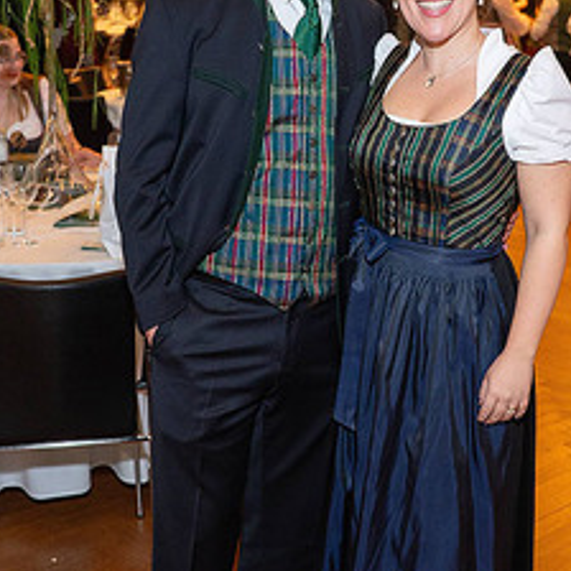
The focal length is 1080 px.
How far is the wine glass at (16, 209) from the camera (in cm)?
321.0
